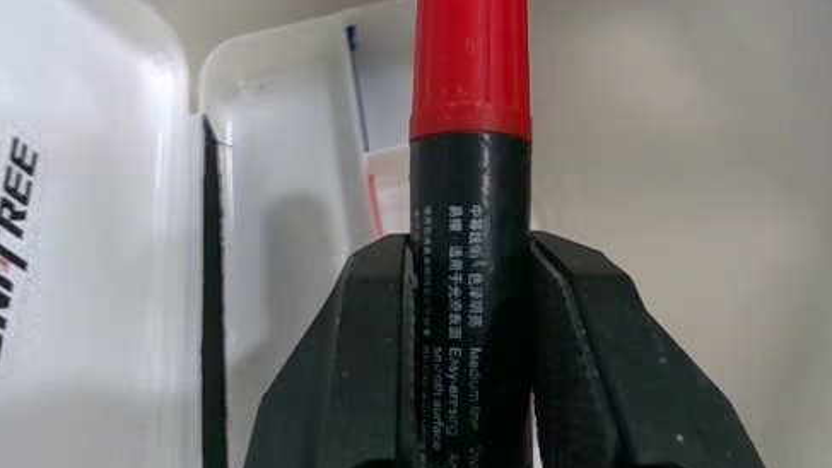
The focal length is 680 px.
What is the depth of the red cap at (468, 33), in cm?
10.2
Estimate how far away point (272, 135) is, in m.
0.210
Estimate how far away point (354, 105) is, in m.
0.212
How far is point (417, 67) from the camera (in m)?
0.101
